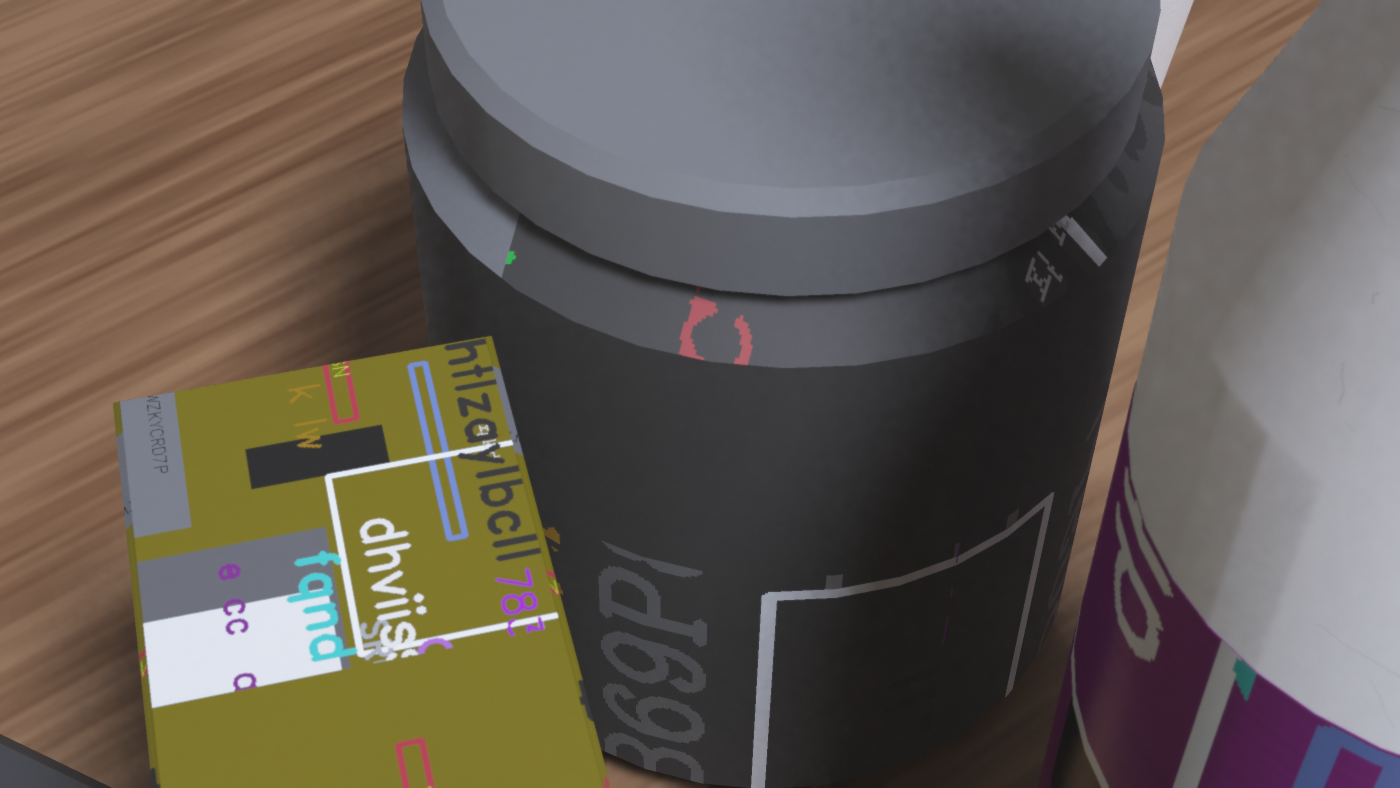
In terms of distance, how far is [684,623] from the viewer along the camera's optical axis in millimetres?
259

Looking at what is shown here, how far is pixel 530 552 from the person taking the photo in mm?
203

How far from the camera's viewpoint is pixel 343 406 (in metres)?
0.215

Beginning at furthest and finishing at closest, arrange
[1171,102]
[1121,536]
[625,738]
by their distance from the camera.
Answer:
[1171,102]
[625,738]
[1121,536]

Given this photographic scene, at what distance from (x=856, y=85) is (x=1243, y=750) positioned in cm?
8.2

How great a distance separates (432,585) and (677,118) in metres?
0.054

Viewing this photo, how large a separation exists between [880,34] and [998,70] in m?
0.013

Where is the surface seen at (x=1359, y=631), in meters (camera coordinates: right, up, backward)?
(0.047, -0.017, -0.155)

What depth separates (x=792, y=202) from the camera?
212 mm

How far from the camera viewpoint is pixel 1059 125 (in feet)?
0.717

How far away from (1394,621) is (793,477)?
0.093 metres

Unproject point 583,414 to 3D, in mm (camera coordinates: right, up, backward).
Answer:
(-13, -2, -237)

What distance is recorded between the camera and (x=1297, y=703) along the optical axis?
0.164m

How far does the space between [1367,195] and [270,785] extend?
0.338 feet

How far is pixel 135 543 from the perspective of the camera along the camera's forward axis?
0.666 feet

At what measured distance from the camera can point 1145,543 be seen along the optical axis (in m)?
0.175

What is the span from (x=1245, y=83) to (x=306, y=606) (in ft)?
0.805

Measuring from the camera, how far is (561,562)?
26.1 cm

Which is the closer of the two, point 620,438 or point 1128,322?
point 620,438

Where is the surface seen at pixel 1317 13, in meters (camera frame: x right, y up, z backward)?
(0.045, 0.027, -0.156)

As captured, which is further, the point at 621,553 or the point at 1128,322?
the point at 1128,322

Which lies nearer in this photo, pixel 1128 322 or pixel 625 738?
pixel 625 738

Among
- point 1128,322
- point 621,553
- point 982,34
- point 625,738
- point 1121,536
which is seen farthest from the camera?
point 1128,322
